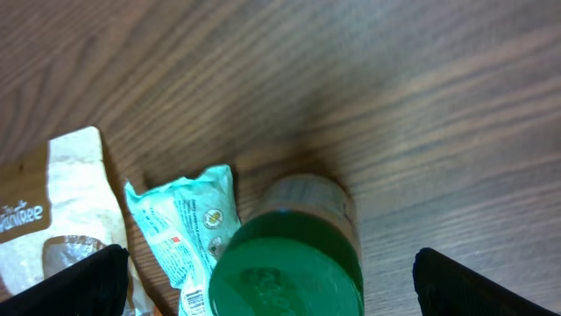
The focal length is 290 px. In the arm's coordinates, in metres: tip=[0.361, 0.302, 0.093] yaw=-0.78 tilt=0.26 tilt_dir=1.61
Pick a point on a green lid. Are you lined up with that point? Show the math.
Green lid: at (277, 277)
Going straight down, the gripper lands at: (288, 228)
Error right in the picture ≈ -0.003 m
Error up in the picture ≈ -0.018 m
Picture right, in the arm's axes = (cos(yaw), sin(yaw)) = (cos(-0.78), sin(-0.78)) = (0.711, -0.703)
Picture up, in the arm's axes = (-sin(yaw), cos(yaw)) = (0.703, 0.711)
Move = error right * picture right + error up * picture up = -0.003 * (0.711, -0.703) + (-0.018) * (0.703, 0.711) = (-0.015, -0.011) m
Goal = tip + move = (0.361, 0.302) + (-0.015, -0.011) = (0.346, 0.291) m
Distance to move = sqrt((-0.015)^2 + (-0.011)^2) = 0.019 m
Lined up (within 0.02 m)? 0.019 < 0.02, so yes
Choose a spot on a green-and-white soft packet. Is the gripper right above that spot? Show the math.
Green-and-white soft packet: at (184, 211)
Going straight down, the gripper lands at: (288, 228)
Error right in the picture ≈ -0.072 m
Error up in the picture ≈ -0.021 m, ignoring height (the point only appears above the landing spot because of the viewpoint)
Picture right, in the arm's axes = (cos(yaw), sin(yaw)) = (cos(-0.78), sin(-0.78)) = (0.711, -0.703)
Picture up, in the arm's axes = (-sin(yaw), cos(yaw)) = (0.703, 0.711)
Move = error right * picture right + error up * picture up = -0.072 * (0.711, -0.703) + (-0.021) * (0.703, 0.711) = (-0.066, 0.036) m
Goal = tip + move = (0.361, 0.302) + (-0.066, 0.036) = (0.295, 0.338) m
Distance to move = sqrt((-0.066)^2 + 0.036^2) = 0.075 m
Lined up (within 0.02 m)? 0.075 >= 0.02, so no
